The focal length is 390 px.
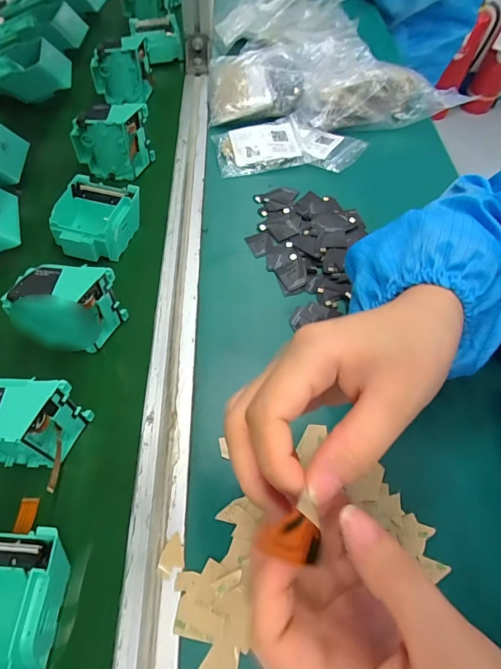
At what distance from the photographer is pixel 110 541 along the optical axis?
295mm

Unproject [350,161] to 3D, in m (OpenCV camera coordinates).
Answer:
(0.118, -0.210, 0.468)

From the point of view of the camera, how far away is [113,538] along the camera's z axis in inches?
11.66

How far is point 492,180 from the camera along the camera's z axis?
333mm

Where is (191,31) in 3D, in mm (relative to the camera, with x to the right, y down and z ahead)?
(-89, -459, 557)

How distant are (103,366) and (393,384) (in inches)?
9.75

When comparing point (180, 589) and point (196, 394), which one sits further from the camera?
point (196, 394)

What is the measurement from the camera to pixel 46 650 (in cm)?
23.5

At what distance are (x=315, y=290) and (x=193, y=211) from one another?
6.57 inches

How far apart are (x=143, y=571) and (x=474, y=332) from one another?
253mm

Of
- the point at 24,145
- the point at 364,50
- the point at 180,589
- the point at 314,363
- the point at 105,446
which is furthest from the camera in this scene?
the point at 364,50

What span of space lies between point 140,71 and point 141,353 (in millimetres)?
397

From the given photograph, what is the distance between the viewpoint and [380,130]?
50.9cm

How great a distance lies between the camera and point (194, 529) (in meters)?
0.276

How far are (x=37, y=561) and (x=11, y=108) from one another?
22.55 inches

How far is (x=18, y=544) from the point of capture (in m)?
0.239

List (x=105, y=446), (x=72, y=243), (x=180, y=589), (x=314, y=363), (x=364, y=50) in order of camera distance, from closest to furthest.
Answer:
1. (x=314, y=363)
2. (x=180, y=589)
3. (x=105, y=446)
4. (x=72, y=243)
5. (x=364, y=50)

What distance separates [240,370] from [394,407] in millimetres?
179

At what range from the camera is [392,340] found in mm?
176

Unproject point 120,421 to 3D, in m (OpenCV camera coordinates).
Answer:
(-0.109, 0.071, 0.327)

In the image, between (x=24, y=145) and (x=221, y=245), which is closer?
(x=221, y=245)

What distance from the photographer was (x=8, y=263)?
0.384 m

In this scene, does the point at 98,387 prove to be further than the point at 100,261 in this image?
No
